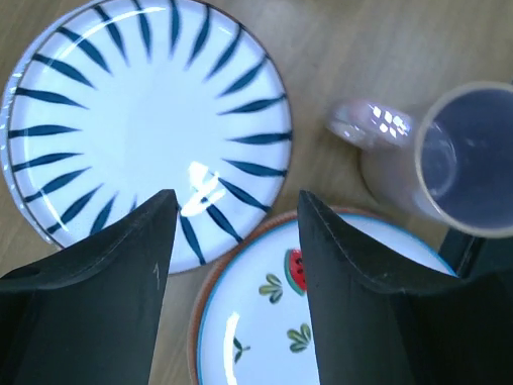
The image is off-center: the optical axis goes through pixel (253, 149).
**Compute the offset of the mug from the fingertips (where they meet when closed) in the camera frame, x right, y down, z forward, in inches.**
[6.8, -0.4, 5.7]

